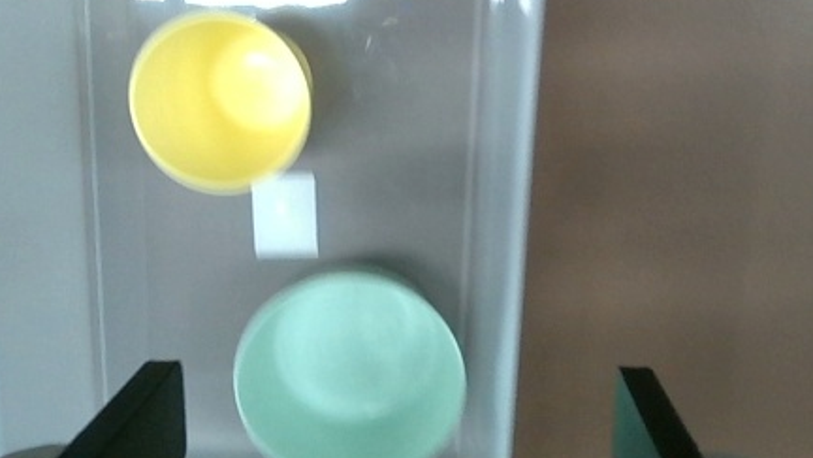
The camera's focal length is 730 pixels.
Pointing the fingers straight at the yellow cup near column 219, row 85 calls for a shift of 11.4 cm to the left and 6.6 cm up.
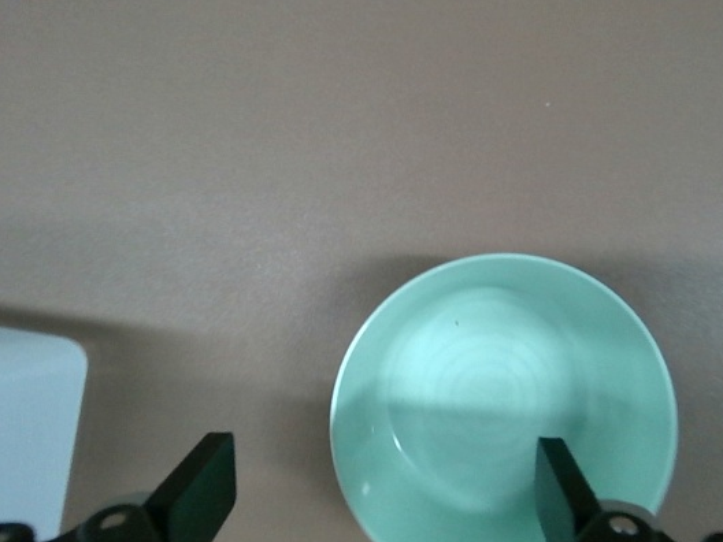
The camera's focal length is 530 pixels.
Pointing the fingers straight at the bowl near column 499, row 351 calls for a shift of 4.5 cm to the right and 2.0 cm up.
